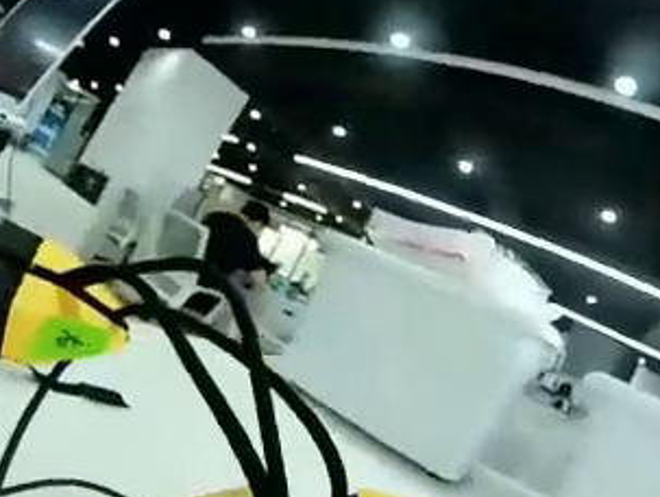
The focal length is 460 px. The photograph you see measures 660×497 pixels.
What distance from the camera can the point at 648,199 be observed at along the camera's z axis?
3365 mm

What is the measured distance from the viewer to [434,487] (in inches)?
23.34

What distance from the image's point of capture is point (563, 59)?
8.653ft

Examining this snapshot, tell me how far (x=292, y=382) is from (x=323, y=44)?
3.598 metres

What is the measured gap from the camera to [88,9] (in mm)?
564

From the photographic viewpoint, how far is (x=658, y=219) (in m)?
3.477

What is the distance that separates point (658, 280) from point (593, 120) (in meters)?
2.465

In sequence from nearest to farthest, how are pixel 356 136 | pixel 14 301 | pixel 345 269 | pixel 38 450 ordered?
pixel 14 301
pixel 38 450
pixel 345 269
pixel 356 136

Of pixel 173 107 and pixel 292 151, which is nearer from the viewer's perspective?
pixel 173 107

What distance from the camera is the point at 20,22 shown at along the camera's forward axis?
0.625 meters

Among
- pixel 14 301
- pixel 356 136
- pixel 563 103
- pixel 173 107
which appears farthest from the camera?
pixel 356 136

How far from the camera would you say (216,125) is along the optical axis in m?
5.126

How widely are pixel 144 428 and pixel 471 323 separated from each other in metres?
0.467

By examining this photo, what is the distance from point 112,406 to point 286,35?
13.994ft

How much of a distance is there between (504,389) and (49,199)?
194.5 cm

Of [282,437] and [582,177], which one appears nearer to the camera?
[282,437]

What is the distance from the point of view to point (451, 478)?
2.024 ft

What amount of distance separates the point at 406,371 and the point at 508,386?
0.523ft

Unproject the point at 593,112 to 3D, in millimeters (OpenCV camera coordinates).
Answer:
(1968, -1038, 2941)

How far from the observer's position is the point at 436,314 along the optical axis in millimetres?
673

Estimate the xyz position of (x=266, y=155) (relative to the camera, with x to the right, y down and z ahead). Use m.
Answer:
(-0.761, -1.130, 5.493)

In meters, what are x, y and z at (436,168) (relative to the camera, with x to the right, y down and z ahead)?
(1.174, -0.880, 4.935)

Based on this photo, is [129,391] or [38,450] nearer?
[38,450]
